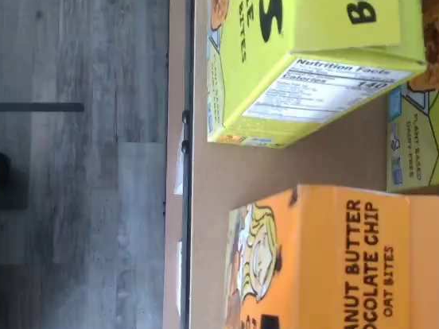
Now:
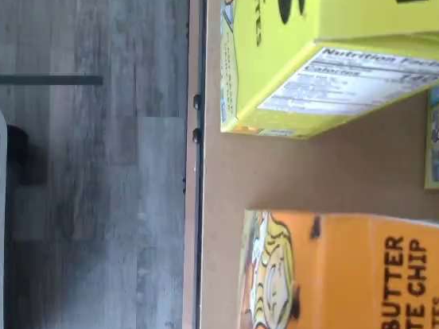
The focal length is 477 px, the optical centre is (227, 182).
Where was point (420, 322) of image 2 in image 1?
[375, 265]
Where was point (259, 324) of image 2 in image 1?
[246, 295]
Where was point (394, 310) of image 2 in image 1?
[354, 256]
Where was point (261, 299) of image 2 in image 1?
[247, 274]
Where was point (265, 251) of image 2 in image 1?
[250, 234]
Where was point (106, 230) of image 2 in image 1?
[86, 253]
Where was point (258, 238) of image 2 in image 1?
[243, 228]
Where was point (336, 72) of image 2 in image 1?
[307, 80]
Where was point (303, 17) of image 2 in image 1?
[281, 35]
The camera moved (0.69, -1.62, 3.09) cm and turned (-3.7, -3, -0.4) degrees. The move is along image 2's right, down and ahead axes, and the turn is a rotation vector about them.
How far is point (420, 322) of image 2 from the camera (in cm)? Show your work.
Match in image 1: (375, 265)
Lens distortion: small
Corrected for the turn = (375, 265) rotated by (3.7, 3, 0.4) degrees = (401, 236)
Parallax in y = 236 − 322 = -86 px
Pixels from centre = 236 − 182 = 54 px
Depth = (focal length × move down − pixels from centre × move ahead) / parallax = (477 × (-1.62) − 54 × 3.09) / (-86) = (-772.74 − 166.86) / (-86) = -939.6 / (-86) = 10.9 cm
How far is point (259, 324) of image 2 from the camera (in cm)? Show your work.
Match in image 1: (246, 295)
Lens distortion: small
Corrected for the turn = (246, 295) rotated by (3.7, 3, 0.4) degrees = (270, 263)
Parallax in y = 263 − 324 = -61 px
Pixels from centre = 263 − 182 = 81 px
Depth = (focal length × move down − pixels from centre × move ahead) / parallax = (477 × (-1.62) − 81 × 3.09) / (-61) = (-772.74 − 250.29) / (-61) = -1023.03 / (-61) = 16.8 cm
